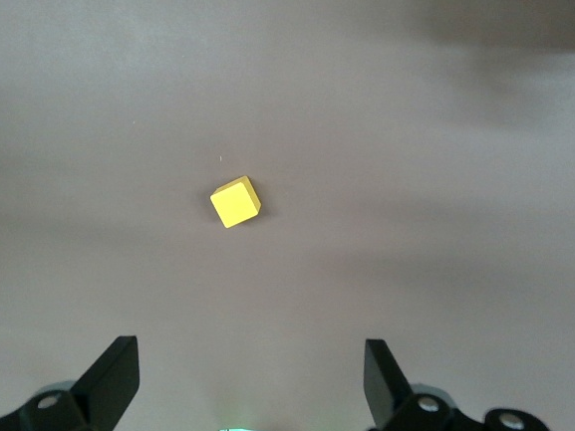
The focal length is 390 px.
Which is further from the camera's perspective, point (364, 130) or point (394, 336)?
point (394, 336)

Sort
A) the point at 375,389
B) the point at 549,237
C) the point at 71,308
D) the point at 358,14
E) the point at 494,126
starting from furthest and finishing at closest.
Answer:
the point at 71,308 > the point at 549,237 > the point at 494,126 > the point at 358,14 > the point at 375,389

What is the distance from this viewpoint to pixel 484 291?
59.5cm

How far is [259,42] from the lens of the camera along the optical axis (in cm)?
50.5

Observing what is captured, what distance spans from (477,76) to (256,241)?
38.2 centimetres

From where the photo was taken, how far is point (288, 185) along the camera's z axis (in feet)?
1.83

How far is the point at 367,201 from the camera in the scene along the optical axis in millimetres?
561

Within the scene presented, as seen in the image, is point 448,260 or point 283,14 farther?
point 448,260

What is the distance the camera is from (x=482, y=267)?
0.58 m

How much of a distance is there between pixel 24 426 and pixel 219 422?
653 millimetres

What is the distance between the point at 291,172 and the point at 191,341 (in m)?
0.32

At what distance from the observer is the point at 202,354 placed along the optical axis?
0.64 meters

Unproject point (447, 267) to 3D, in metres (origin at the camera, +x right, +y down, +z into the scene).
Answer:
(0.242, 0.078, 0.585)

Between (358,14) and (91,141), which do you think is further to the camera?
(91,141)

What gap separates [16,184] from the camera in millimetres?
565

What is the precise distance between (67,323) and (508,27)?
2.580 ft

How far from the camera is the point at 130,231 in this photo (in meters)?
0.58

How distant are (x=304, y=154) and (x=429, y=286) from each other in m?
0.28

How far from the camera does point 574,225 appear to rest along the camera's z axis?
564mm

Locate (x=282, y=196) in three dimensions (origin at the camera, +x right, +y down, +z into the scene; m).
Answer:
(-0.007, -0.028, 0.562)

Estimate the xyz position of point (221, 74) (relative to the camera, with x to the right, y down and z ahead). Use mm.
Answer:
(-89, -192, 517)

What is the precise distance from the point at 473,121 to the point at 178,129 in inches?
16.09

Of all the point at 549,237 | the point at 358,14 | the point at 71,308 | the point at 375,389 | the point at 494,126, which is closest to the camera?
the point at 375,389
